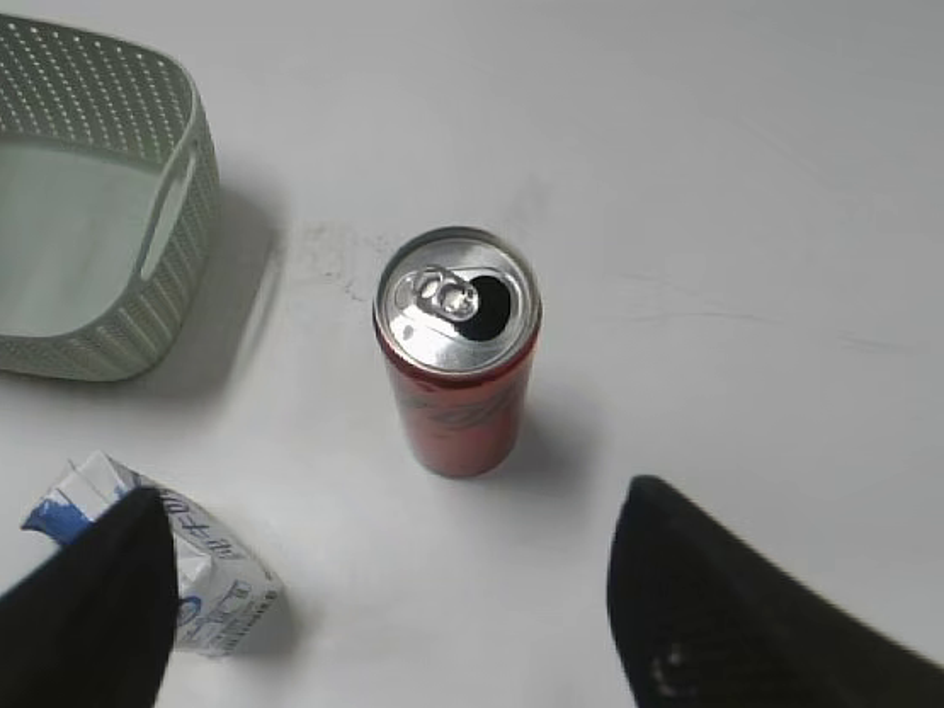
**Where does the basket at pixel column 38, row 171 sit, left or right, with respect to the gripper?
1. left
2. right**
1

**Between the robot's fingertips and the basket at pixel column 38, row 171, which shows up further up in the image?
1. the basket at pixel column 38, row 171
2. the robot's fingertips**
1

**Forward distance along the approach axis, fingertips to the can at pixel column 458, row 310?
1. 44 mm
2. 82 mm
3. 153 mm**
3

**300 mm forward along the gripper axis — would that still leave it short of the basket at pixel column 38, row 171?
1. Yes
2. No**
1

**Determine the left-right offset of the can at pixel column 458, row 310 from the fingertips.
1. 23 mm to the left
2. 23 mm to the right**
2

